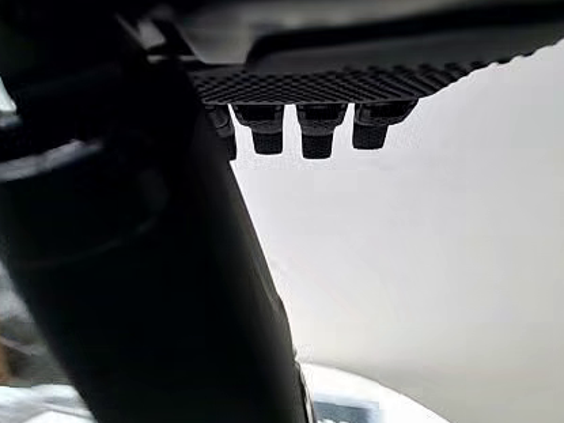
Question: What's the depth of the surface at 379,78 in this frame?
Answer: 7.7 centimetres

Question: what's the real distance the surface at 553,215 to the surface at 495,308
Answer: 16.2 centimetres

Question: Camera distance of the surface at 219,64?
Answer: 6.8 centimetres

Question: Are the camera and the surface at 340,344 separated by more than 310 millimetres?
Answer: yes

